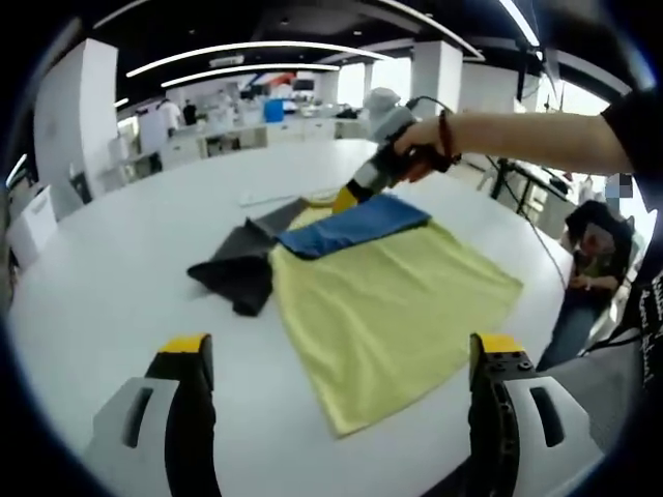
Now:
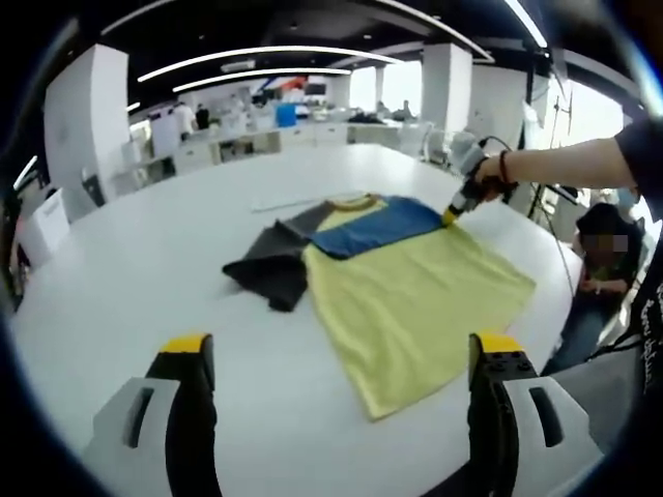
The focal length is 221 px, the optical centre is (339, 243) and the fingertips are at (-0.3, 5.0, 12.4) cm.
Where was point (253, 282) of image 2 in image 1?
[218, 284]
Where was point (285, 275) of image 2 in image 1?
[251, 278]
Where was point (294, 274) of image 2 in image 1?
[261, 276]
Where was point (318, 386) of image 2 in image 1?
[283, 399]
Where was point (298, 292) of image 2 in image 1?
[264, 295]
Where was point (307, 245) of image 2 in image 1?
[274, 246]
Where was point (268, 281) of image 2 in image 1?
[234, 283]
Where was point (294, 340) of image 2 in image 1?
[259, 347]
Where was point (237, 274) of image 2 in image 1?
[203, 277]
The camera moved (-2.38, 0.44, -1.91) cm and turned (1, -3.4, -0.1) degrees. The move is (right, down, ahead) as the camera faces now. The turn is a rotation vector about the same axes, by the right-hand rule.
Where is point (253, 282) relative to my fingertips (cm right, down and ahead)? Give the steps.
Same point in image 1: (218, 284)
Lens distortion: too large to triangulate
Depth by eye ~ 29.1 cm
Right of the camera ~ -12.2 cm
Down from the camera ~ 5.5 cm
Offset = (right, down, depth) - fingertips = (-12.2, 5.5, 29.1) - (-0.3, 5.0, 12.4) = (-11.9, 0.5, 16.7) cm
Would closing now pinch that exact spot? no
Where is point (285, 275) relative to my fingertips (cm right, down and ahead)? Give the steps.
Same point in image 1: (251, 278)
Lens distortion: too large to triangulate
Depth by eye ~ 30.6 cm
Right of the camera ~ -7.7 cm
Down from the camera ~ 4.7 cm
Offset = (right, down, depth) - fingertips = (-7.7, 4.7, 30.6) - (-0.3, 5.0, 12.4) = (-7.4, -0.3, 18.2) cm
Would closing now pinch that exact spot? no
